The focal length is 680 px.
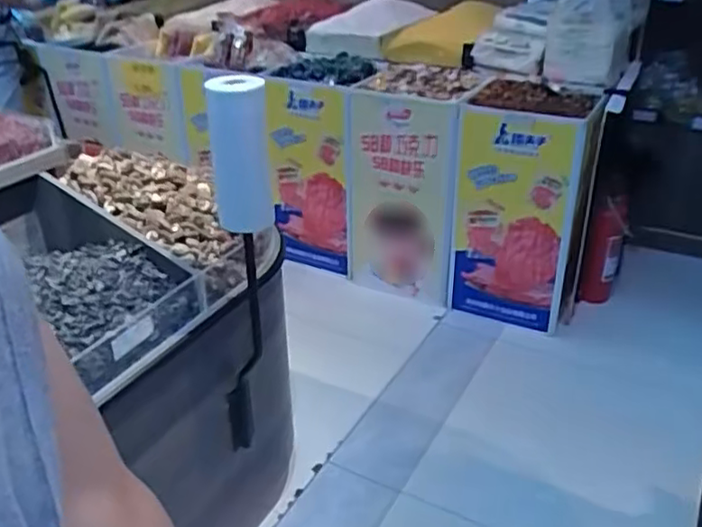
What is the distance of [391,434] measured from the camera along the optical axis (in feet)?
7.001

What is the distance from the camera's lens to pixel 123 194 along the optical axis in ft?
4.748

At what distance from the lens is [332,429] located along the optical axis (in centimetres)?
221.3

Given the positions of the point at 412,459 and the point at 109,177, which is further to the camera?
the point at 412,459

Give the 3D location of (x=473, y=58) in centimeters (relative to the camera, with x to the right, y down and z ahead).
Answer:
(48.2, -81.0, 268.8)

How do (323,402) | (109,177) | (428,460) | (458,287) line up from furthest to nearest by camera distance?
(458,287) > (323,402) > (428,460) > (109,177)

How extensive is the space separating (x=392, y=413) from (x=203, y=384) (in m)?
0.898

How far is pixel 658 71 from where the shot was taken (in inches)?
101.81

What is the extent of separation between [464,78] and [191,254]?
1.514m

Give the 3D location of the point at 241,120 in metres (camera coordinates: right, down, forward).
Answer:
(-0.189, -0.247, 1.175)

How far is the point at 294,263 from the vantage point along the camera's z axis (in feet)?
9.778

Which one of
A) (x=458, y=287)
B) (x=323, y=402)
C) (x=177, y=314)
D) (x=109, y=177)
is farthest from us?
(x=458, y=287)

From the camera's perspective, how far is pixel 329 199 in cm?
288.0

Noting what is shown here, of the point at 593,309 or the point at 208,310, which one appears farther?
the point at 593,309

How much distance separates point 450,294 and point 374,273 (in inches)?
13.32

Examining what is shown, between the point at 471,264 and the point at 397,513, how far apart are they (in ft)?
3.389

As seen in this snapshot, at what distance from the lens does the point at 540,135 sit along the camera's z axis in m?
2.178

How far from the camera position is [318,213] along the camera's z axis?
2.945m

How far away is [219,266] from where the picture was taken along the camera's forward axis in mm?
1417

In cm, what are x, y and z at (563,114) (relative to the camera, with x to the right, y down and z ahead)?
(66.3, -46.6, 212.4)

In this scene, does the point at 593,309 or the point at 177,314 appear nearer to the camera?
the point at 177,314

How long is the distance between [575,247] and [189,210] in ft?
4.900

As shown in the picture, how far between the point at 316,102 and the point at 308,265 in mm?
698
